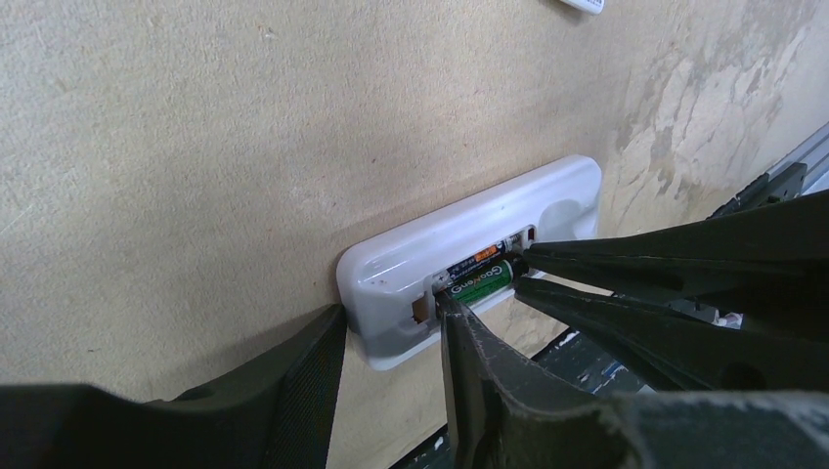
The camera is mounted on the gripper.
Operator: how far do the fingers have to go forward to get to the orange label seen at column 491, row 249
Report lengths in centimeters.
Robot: Something like 2.2 cm.
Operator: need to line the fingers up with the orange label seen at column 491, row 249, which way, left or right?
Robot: Right, I think.
